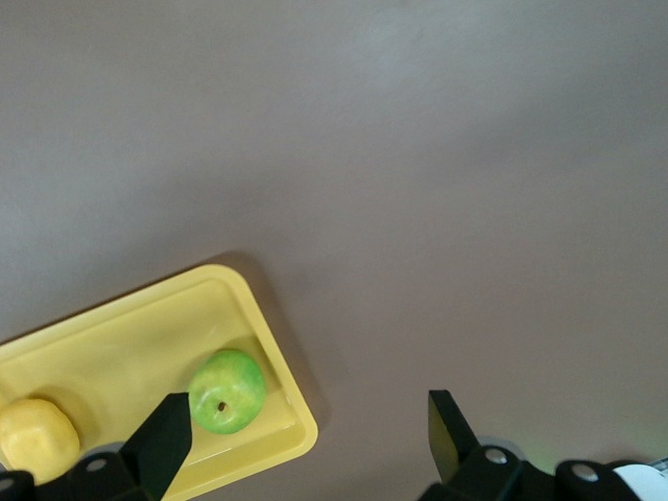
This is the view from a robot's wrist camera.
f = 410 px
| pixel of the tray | (125,344) |
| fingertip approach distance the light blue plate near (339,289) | not in view |
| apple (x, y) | (228,390) |
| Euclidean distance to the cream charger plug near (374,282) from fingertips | cream charger plug not visible |
